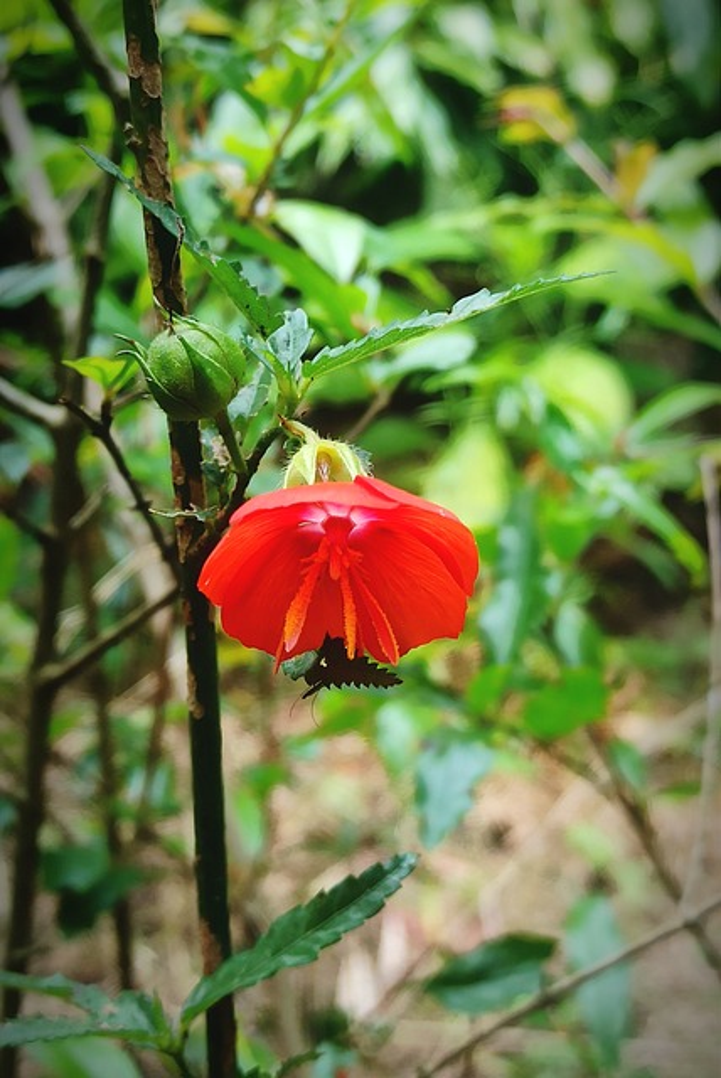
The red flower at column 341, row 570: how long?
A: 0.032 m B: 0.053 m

B

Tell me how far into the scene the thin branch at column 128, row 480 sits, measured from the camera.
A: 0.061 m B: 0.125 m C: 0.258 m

C

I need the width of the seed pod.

0.019 m.

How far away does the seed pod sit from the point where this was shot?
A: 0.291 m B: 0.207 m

B

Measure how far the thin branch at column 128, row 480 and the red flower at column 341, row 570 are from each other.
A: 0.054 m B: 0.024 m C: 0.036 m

A

